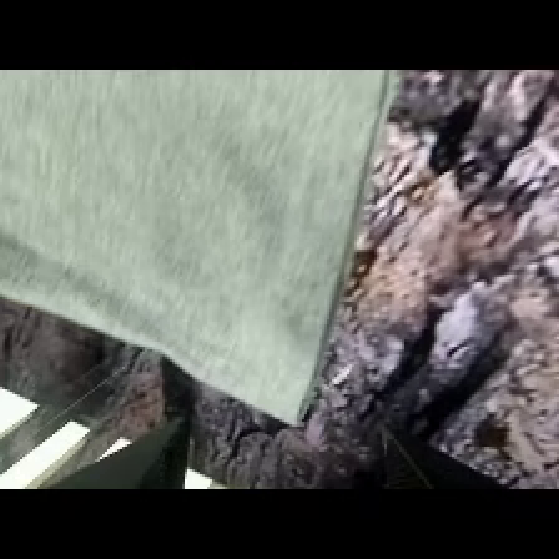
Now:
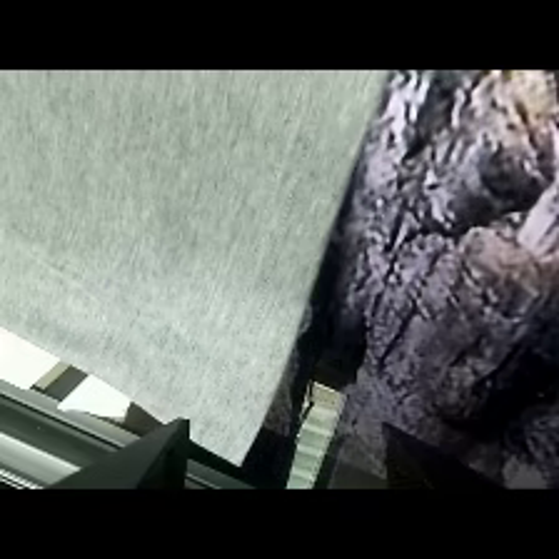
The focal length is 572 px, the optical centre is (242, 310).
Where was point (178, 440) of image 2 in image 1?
on the gripper
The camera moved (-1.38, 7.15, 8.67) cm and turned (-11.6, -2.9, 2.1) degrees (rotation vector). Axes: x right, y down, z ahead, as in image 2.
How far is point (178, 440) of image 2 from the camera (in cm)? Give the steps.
In image 1: it moves with the camera, so can't triangulate
Depth by eye ≈ 15.1 cm
